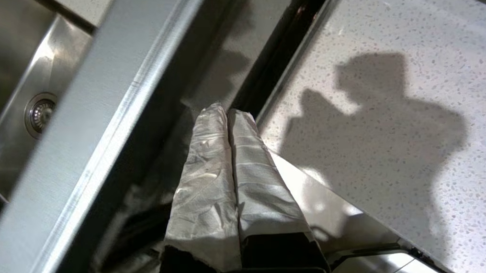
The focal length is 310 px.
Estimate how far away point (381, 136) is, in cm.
34.4
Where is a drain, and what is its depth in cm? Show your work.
Pixel: (40, 106)
Edge pixels: (30, 134), (46, 93)
Span in pixels = √((46 - 30)² + (134 - 93)²) = 44 px
Actual span ≈ 10.7 cm
Distance = focal length · actual span / span in pixels = 310 · 10.7 / 44 = 75.4 cm
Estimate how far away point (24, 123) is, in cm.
75.3
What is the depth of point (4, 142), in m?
0.77
